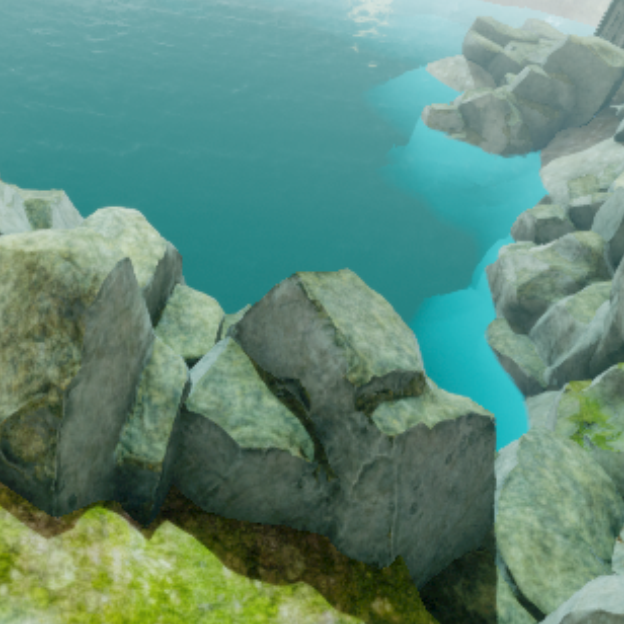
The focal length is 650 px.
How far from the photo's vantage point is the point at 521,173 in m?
48.3

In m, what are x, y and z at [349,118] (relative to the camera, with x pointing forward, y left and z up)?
(58.50, -3.44, 18.11)

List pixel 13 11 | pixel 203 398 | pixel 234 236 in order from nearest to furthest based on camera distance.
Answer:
pixel 203 398, pixel 234 236, pixel 13 11

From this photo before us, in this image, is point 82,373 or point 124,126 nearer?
point 82,373

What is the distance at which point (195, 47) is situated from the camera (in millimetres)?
62310

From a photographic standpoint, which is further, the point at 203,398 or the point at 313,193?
the point at 313,193

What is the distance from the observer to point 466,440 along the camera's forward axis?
58.6ft

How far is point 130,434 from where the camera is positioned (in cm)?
1508

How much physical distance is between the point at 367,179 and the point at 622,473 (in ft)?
106

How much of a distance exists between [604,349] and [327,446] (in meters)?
14.5

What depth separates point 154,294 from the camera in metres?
17.8

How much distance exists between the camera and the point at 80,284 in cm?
1356

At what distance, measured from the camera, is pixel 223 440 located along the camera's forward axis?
51.7 feet

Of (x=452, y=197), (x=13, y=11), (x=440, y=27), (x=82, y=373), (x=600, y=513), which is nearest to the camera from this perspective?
(x=82, y=373)

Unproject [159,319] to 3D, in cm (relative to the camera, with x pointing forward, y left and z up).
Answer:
(1832, 435, -10)

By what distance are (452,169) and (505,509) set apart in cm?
3131

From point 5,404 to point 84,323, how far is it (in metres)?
2.12

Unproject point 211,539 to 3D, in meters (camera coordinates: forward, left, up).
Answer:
(15.66, 2.33, -4.89)

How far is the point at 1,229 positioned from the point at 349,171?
43.3 meters

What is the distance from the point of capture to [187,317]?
18823 mm

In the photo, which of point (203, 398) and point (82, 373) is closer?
point (82, 373)

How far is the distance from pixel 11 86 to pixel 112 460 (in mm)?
40421

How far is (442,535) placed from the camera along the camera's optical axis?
59.6ft
